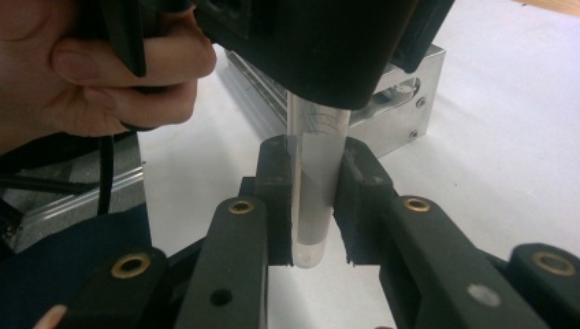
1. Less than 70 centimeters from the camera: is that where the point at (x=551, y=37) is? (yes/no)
Yes.
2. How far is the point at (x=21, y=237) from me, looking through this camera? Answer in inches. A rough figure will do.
42 inches.
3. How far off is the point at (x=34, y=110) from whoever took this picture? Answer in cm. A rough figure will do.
14 centimeters.
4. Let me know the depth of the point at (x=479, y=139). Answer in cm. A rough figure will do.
23 centimeters.
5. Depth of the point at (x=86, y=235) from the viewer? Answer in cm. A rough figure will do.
28 centimeters.
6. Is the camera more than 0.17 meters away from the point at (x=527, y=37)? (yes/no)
Yes.
